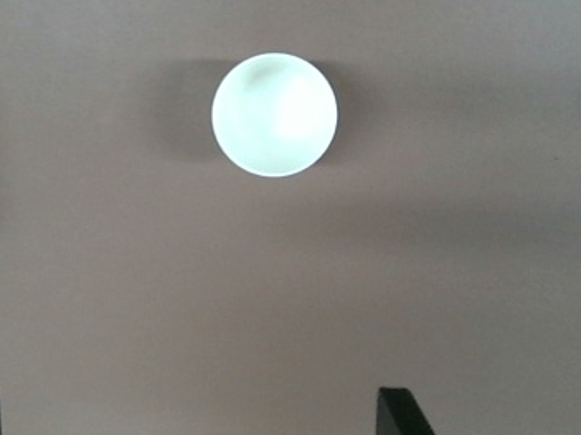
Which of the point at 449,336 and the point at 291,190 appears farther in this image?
the point at 449,336

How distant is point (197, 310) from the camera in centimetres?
52.0

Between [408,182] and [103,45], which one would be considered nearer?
[103,45]

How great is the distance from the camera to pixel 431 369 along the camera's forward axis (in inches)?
21.43

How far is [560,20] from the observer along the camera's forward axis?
47.0 centimetres

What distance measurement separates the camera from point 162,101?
0.470 m

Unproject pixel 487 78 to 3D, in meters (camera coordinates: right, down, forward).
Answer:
(0.144, -0.103, 0.479)

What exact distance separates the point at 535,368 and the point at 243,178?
0.937 feet

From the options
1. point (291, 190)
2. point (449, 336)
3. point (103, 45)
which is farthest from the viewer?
point (449, 336)

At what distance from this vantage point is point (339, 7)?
0.458m

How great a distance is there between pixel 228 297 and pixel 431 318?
16.4cm

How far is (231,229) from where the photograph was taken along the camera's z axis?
502mm

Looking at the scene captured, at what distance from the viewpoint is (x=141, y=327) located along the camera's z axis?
52.1cm

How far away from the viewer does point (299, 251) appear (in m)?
0.510

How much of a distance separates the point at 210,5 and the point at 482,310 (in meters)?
0.319

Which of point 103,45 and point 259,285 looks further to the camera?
point 259,285

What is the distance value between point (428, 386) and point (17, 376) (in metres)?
0.344

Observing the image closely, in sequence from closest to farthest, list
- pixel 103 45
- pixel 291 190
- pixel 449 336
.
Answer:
1. pixel 103 45
2. pixel 291 190
3. pixel 449 336

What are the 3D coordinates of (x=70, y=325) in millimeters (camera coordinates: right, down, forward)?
(-182, 89, 518)

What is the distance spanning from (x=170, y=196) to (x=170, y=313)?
0.323ft

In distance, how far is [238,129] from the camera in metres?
0.425

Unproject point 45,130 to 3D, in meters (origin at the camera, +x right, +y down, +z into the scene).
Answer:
(-0.188, -0.066, 0.471)

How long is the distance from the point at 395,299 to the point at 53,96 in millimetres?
310
